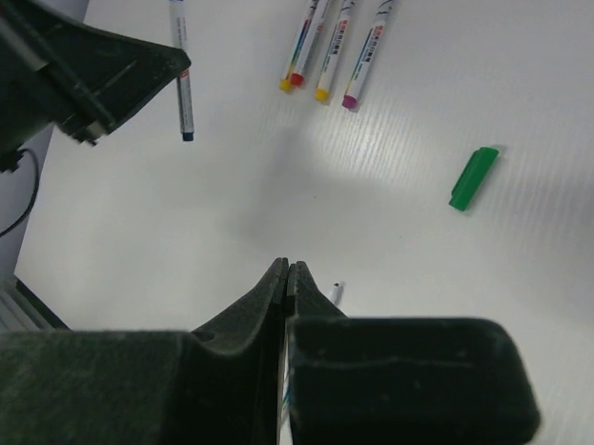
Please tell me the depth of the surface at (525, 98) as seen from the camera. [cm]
22.4
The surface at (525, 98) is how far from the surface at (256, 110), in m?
0.227
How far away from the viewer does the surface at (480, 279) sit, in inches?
8.9
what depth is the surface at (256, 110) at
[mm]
360
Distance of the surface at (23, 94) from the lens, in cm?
21.5
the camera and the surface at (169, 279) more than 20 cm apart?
yes
